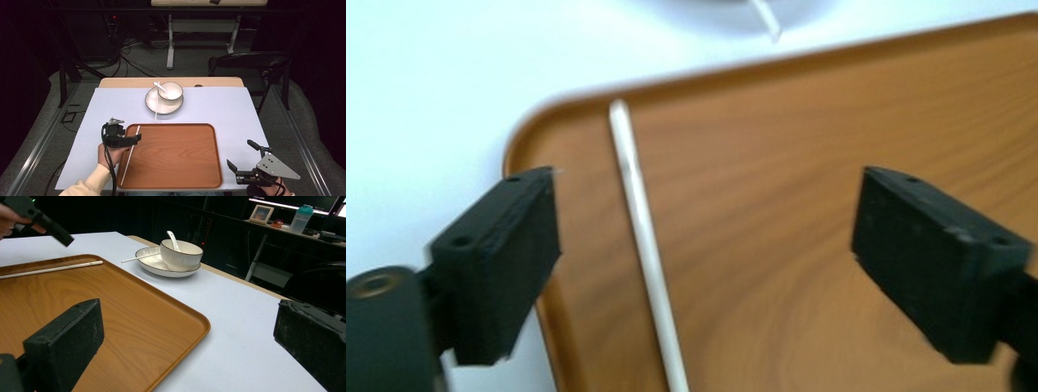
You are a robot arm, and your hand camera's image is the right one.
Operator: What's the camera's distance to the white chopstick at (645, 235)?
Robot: 15.5cm
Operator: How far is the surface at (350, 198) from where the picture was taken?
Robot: 13.8cm
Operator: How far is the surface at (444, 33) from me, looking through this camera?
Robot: 17.3cm
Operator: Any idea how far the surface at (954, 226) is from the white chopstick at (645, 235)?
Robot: 10.6cm
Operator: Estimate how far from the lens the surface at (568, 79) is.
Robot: 18.1cm
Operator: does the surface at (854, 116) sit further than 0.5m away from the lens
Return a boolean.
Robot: false
